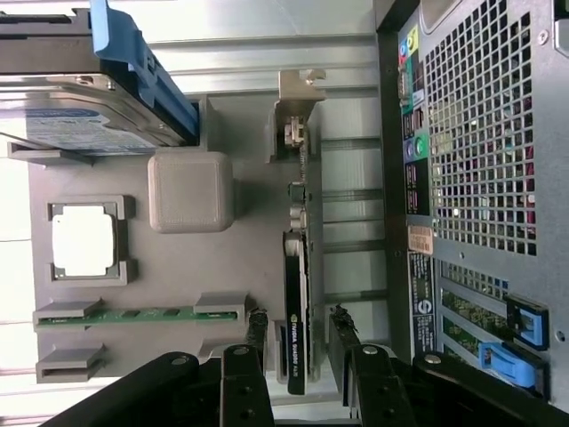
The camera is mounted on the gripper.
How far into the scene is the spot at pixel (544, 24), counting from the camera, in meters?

Around 0.122 m.

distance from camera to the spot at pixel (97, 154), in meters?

0.249 m from the camera.

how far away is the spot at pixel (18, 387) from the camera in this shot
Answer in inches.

10.7 in from the camera.

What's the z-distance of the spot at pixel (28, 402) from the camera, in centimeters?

Somewhere near 27.2 cm.

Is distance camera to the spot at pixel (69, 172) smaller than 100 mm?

no

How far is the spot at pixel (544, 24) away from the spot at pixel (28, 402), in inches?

Approximately 15.4 in.

